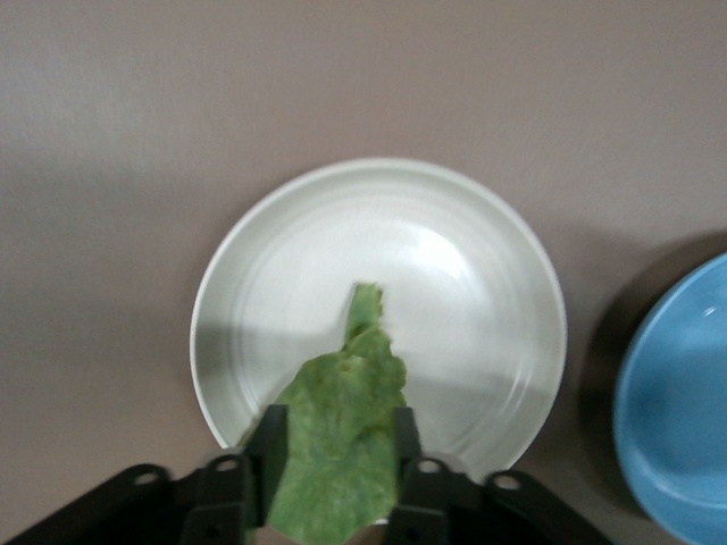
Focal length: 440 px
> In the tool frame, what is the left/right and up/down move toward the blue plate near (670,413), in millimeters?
Right: 187 mm, down: 25 mm
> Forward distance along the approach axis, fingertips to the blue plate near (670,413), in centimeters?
8.8 cm
